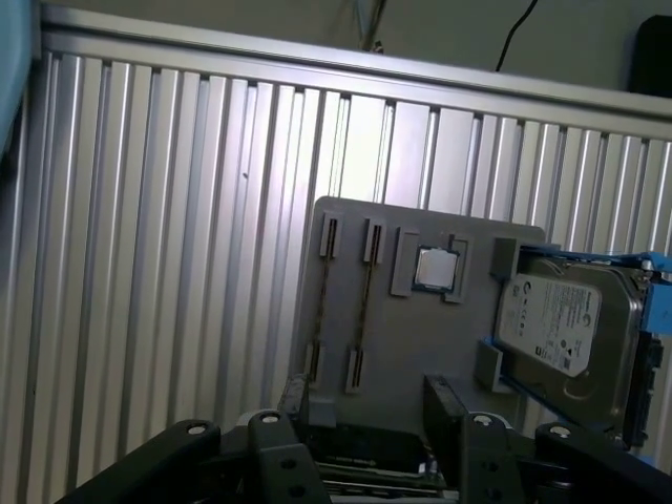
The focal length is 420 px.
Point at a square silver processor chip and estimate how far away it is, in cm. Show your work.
Pixel: (437, 263)
Endpoints: (432, 290), (439, 248)
Apparent size = √((439 − 432)² + (290 − 248)²) = 43 px
Real size ≈ 3.5 cm
Depth = focal length × real size ÷ apparent size = 420 × 3.5 ÷ 43 = 34.2 cm
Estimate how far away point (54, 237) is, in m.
0.345
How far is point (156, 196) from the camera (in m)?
0.349
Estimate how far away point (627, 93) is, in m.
0.369
